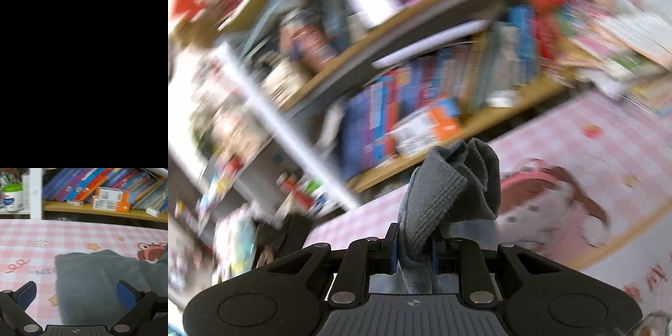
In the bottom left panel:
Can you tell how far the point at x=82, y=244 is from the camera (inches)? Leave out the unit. 16.8
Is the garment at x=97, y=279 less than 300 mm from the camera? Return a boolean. true
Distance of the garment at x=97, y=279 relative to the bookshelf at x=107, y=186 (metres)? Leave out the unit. 0.456
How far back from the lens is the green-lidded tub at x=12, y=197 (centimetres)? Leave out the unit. 51.2
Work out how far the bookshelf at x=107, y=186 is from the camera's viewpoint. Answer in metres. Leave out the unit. 0.567
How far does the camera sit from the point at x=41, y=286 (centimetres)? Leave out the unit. 28.3
